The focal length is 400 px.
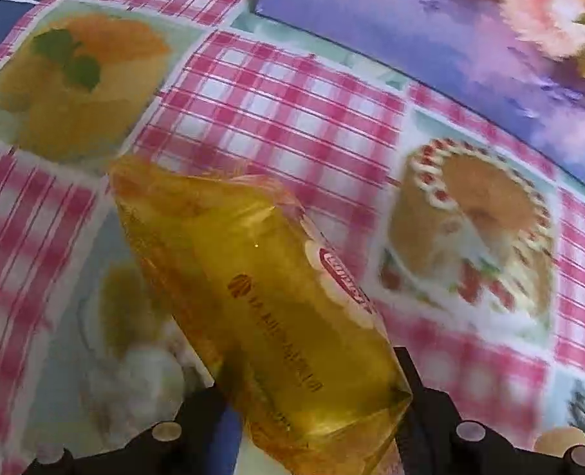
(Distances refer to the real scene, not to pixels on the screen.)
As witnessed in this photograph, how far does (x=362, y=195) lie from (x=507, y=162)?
0.364 feet

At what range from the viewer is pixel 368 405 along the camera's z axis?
0.081m

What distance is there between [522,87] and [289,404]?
0.233m

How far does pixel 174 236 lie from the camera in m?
0.090

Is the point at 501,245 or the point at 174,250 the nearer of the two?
the point at 174,250

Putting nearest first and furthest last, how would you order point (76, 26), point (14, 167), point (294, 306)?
point (294, 306) → point (14, 167) → point (76, 26)

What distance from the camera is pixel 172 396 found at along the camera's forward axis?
0.470 ft

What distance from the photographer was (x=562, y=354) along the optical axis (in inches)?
7.25

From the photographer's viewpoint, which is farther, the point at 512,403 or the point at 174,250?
the point at 512,403

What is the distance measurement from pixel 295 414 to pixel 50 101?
20.0 cm

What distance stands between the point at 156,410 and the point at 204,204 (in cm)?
9.6

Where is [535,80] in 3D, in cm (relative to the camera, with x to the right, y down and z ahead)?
(15.0, -10.1, 19.9)

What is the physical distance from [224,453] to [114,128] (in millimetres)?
162

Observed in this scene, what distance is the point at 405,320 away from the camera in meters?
0.173

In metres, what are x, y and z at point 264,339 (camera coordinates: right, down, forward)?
(-0.006, 0.022, 0.083)

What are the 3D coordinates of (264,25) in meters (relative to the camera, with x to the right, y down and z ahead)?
(-0.019, -0.134, 0.224)

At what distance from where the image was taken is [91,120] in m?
0.178

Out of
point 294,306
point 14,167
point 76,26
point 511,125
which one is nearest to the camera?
point 294,306

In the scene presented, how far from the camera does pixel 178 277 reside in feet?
0.294

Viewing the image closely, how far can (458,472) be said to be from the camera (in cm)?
6.2

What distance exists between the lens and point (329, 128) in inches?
7.95

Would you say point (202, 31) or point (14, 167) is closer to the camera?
point (14, 167)

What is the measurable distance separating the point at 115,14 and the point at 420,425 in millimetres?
268
